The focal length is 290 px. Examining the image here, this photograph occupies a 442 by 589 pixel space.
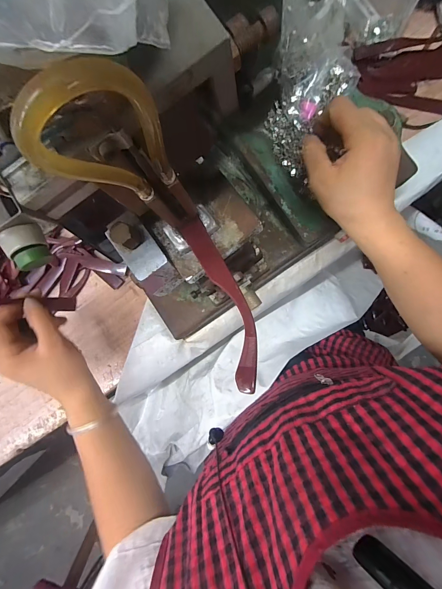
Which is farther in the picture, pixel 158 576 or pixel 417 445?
pixel 158 576

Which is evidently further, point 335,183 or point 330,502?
point 335,183

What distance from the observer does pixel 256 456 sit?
25.8cm

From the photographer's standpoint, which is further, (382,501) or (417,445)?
(417,445)

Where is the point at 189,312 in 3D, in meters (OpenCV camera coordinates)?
(-0.044, 0.026, 0.407)

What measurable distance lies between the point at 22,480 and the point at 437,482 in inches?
86.57

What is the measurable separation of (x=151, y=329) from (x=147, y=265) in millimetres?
225

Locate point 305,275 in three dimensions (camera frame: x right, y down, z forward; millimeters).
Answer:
(130, -28, 442)

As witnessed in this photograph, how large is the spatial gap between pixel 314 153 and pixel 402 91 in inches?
11.84

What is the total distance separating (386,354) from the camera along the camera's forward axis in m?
0.52

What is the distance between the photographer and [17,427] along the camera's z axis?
1.629 feet

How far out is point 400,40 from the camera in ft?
1.47

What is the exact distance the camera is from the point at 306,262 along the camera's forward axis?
43.2cm

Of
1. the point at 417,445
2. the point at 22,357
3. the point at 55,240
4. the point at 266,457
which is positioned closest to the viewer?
the point at 417,445

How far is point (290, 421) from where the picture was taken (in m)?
0.26

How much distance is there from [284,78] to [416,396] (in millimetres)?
383

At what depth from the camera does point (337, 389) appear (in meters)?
0.27

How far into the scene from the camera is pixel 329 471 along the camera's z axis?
7.82 inches

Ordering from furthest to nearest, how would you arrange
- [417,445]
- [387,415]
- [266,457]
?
[266,457]
[387,415]
[417,445]

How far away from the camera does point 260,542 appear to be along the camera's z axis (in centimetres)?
20.3

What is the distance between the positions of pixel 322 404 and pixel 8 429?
53.1 centimetres

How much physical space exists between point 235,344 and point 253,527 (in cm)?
30.9

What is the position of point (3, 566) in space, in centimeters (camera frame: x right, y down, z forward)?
(-123.9, 155.0, 163.8)
